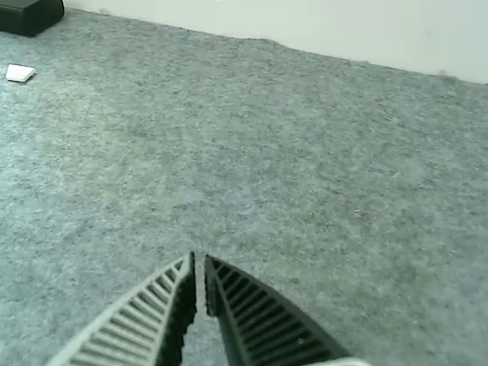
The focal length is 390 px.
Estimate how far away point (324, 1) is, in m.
0.357
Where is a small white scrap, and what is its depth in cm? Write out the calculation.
Location: (19, 72)
Endpoints: (6, 71), (32, 76)
Span in the image = √((32 - 6)² + (76 - 71)²) = 26 px
Real span ≈ 2.1 cm
Depth = focal length · real span / span in the image = 390 · 2.1 / 26 = 31.5 cm
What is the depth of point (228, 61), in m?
0.355
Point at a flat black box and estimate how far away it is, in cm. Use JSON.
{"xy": [8, 8], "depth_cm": 33.2}
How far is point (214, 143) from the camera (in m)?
0.283
